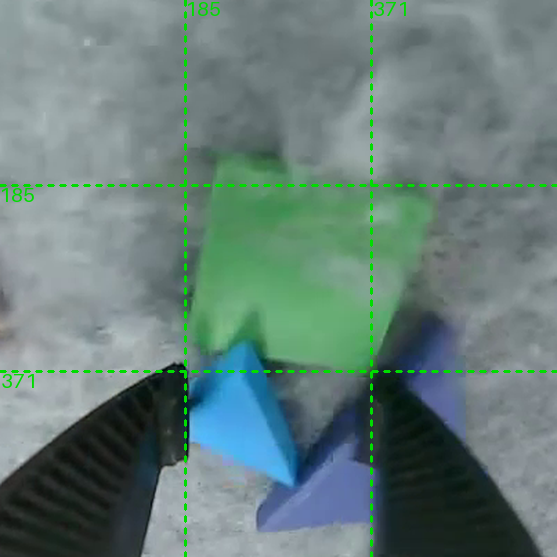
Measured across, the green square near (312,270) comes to 4 centimeters.
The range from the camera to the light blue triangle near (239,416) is 12 centimeters.
